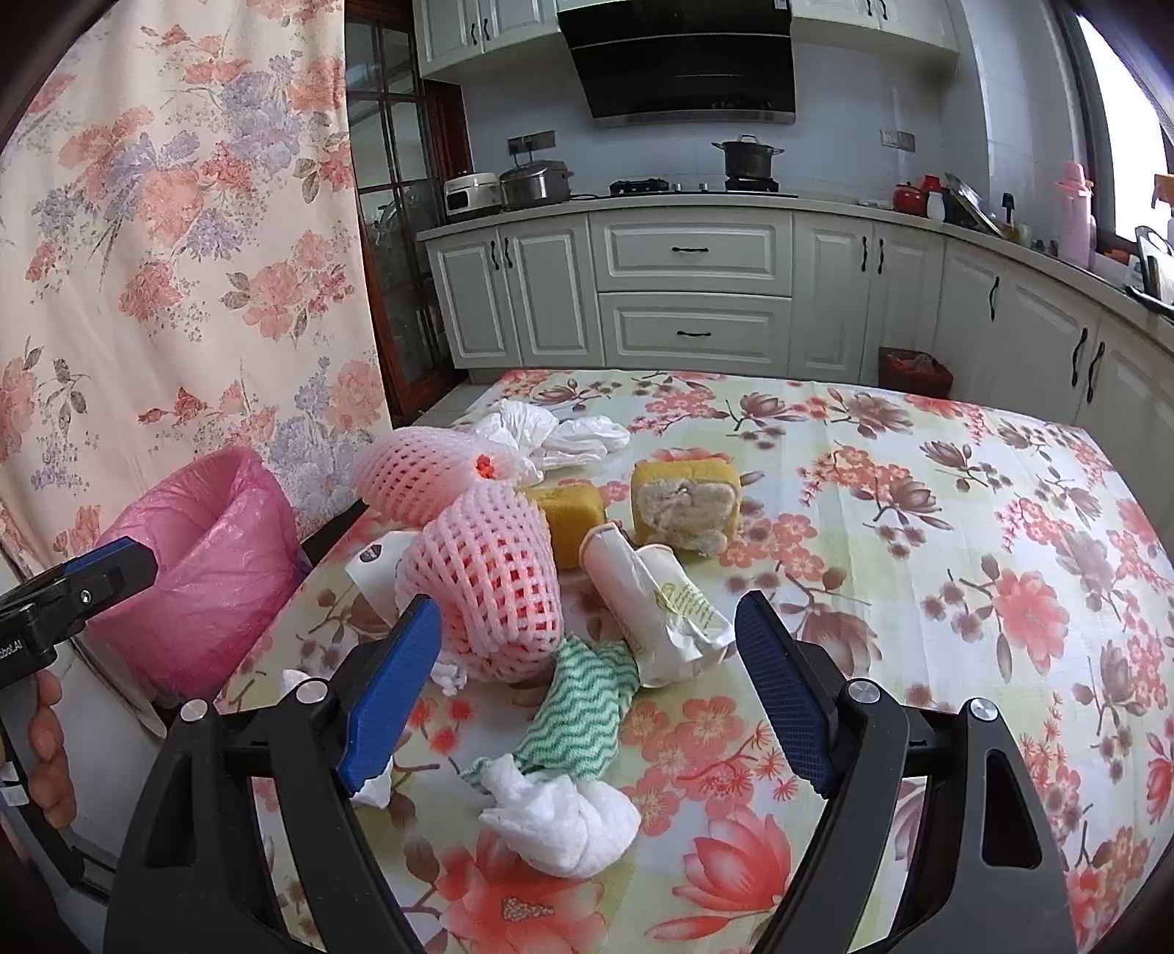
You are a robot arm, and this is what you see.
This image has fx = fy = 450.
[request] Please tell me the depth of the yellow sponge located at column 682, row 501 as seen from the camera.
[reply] about 9.9 in
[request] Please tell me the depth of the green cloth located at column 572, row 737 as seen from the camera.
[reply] about 6.4 in
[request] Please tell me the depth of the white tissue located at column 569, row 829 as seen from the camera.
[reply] about 4.7 in
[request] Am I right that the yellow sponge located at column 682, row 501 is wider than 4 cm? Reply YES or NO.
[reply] YES
